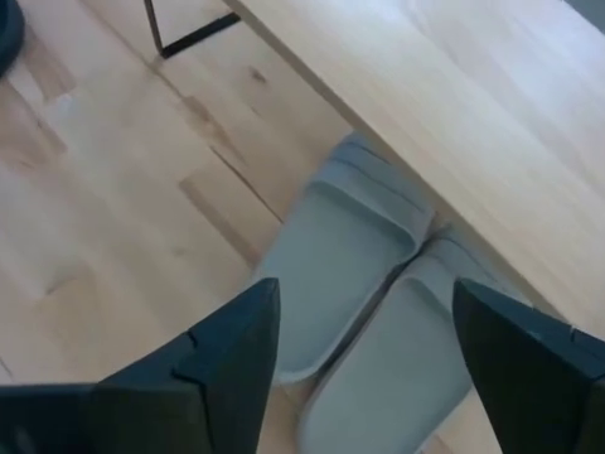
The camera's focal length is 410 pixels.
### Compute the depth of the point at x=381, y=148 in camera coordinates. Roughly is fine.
22 cm

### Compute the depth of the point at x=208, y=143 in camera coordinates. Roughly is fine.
37 cm

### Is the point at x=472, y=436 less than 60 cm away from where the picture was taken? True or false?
true

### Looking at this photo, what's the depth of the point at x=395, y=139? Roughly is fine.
22 cm

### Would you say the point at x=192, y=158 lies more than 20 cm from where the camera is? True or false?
true

